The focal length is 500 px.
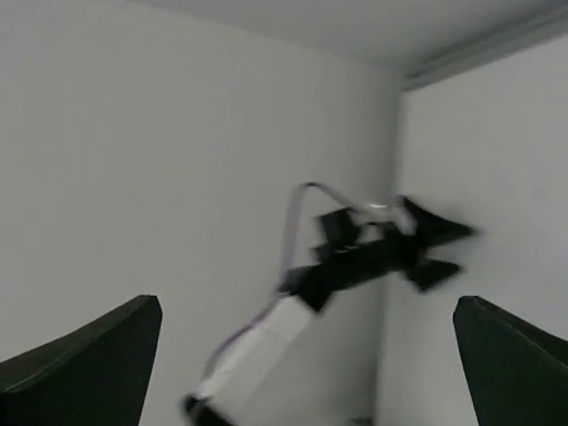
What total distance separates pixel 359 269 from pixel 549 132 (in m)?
0.33

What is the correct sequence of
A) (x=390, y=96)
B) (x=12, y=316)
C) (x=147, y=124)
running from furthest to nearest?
(x=390, y=96) → (x=147, y=124) → (x=12, y=316)

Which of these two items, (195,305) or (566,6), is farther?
(195,305)

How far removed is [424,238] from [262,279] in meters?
0.32

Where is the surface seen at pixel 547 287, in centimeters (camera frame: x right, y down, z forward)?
(35.2, 10.0, 64.0)

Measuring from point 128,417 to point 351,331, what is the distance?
921 mm

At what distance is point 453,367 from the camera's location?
31.22 inches

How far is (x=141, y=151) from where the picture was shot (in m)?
0.81

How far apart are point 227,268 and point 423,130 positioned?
452mm

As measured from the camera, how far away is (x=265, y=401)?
935mm

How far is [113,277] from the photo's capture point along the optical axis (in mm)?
799

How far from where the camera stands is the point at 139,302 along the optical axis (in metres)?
0.14

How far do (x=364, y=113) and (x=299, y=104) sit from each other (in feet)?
0.47

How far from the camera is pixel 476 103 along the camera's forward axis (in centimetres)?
81.4

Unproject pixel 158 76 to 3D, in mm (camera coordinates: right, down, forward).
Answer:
(-201, -220, 823)

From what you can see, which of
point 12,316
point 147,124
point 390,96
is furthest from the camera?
point 390,96

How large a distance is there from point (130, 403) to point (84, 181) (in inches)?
28.14

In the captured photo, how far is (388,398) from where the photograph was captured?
0.95 metres

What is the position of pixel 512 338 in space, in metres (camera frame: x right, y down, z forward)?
(0.049, 0.027, 0.103)

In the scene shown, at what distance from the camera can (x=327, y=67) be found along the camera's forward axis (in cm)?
94.2

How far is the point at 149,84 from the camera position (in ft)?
2.68

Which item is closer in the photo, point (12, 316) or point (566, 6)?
point (566, 6)

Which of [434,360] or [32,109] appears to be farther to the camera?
[434,360]
